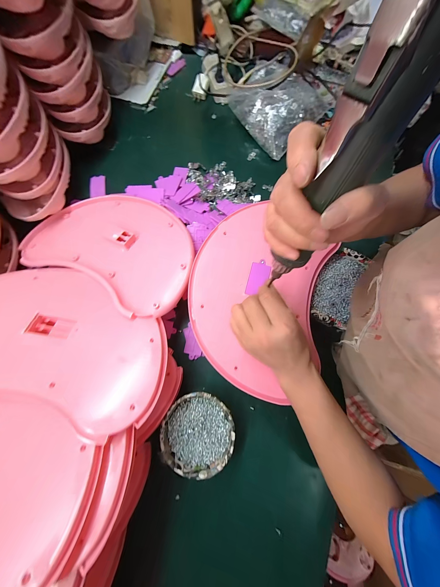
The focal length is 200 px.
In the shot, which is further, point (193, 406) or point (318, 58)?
point (318, 58)

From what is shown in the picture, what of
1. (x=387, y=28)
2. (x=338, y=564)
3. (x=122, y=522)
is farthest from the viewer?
(x=338, y=564)

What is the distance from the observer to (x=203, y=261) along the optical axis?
13.75 inches

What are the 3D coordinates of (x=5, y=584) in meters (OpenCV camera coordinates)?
(-0.190, 0.257, 0.174)

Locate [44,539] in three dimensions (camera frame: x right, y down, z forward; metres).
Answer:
(-0.170, 0.240, 0.191)

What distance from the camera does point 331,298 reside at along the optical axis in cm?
35.9

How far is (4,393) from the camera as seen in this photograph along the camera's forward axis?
0.796 ft

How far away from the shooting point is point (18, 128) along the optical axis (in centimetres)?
33.4

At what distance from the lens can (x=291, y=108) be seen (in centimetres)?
45.1

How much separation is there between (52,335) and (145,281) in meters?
0.157

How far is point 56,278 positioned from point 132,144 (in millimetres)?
414

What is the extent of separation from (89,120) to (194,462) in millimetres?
705

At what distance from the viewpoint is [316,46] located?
48.0 centimetres

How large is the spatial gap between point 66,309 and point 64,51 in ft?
1.566

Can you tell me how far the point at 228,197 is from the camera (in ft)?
1.492

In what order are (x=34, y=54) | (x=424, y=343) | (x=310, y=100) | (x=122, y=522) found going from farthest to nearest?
1. (x=310, y=100)
2. (x=34, y=54)
3. (x=122, y=522)
4. (x=424, y=343)

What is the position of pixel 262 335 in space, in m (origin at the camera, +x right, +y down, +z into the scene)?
(0.048, 0.047, 0.220)

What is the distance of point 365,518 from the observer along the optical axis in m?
0.218

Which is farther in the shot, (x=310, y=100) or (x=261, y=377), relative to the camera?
(x=310, y=100)

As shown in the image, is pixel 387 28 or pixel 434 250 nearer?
pixel 387 28

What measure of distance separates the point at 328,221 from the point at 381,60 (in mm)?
74

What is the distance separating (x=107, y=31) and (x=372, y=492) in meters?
0.901

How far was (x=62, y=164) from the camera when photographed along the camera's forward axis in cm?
41.3
